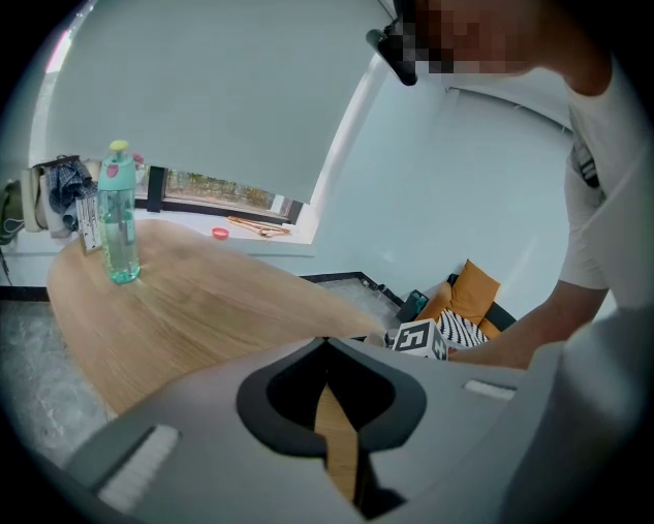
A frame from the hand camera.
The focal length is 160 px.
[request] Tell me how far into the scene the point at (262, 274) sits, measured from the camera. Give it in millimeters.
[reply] 448mm.
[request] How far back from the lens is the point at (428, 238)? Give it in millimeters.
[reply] Somewhere near 1445mm.
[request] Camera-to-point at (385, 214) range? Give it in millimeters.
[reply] Roughly 1481mm.
